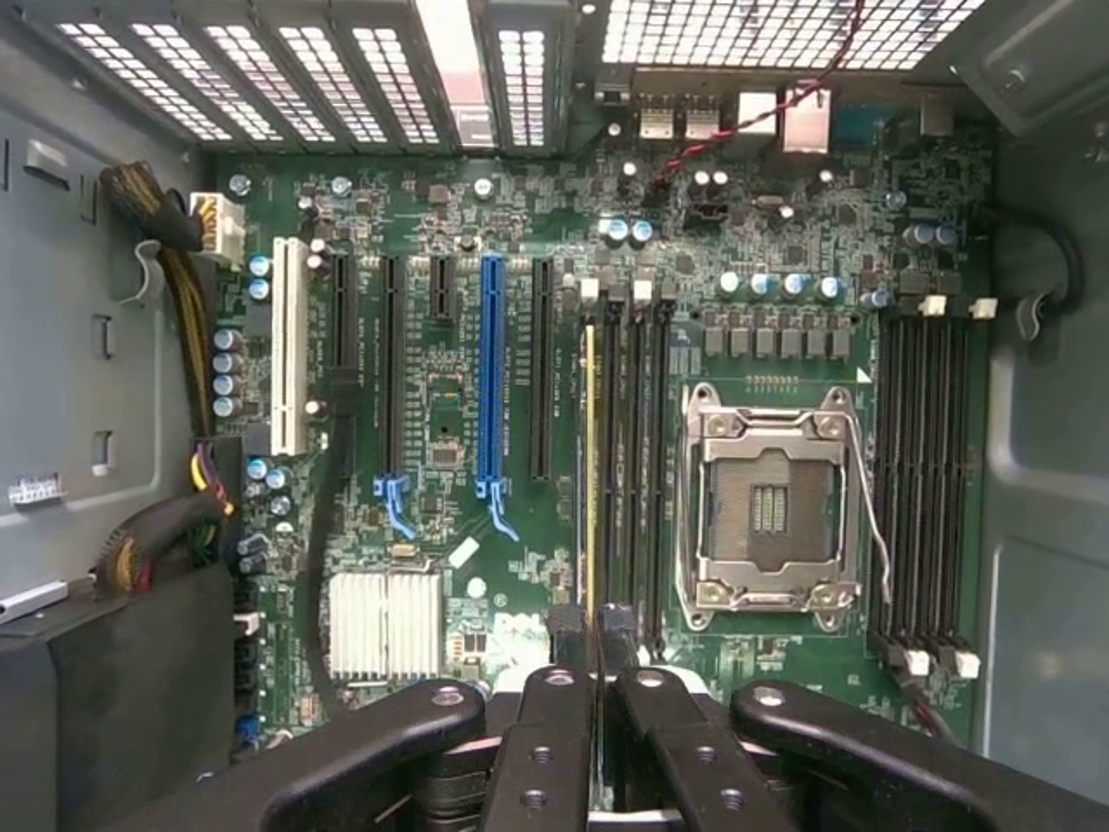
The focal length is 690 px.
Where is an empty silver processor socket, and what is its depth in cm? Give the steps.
Location: (771, 503)
Edge pixels: (766, 610), (770, 407)
Apparent span = sqrt((770 - 766)^2 + (610 - 407)^2) = 203 px
Actual span ≈ 8.4 cm
Distance = focal length * actual span / apparent span = 690 * 8.4 / 203 = 28.6 cm
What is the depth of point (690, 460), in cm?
28.1
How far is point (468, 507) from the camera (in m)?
0.284
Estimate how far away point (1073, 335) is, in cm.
24.4
